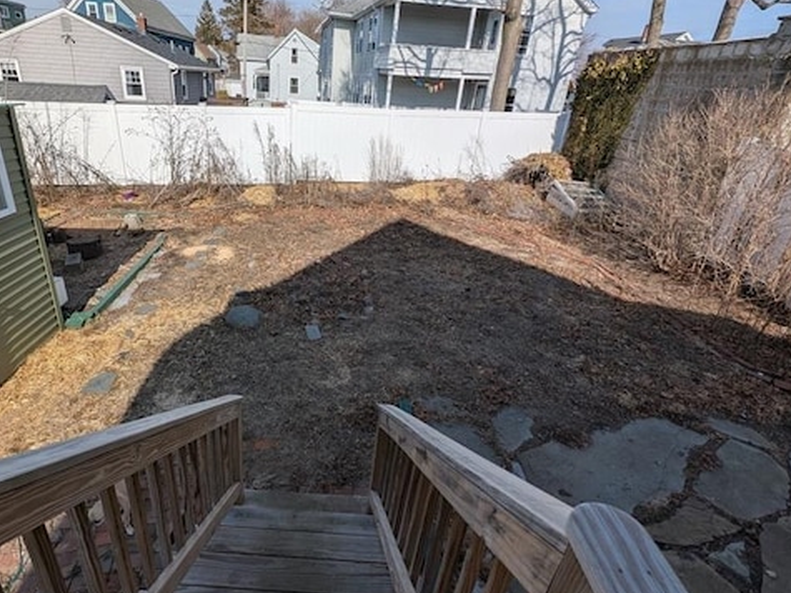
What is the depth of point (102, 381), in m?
4.455
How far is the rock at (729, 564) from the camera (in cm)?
272.3
